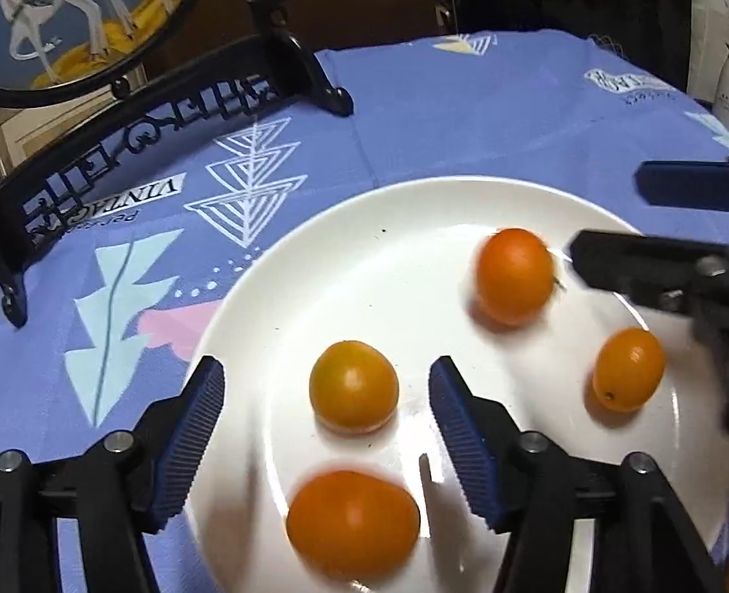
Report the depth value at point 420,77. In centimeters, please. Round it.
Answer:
Close to 40 cm.
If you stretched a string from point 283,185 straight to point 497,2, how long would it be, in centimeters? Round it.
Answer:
I'd say 97 cm.
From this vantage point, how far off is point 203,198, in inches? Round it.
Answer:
Roughly 12 in from the viewpoint.
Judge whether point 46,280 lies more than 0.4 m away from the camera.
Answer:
nope
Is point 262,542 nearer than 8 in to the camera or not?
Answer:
yep
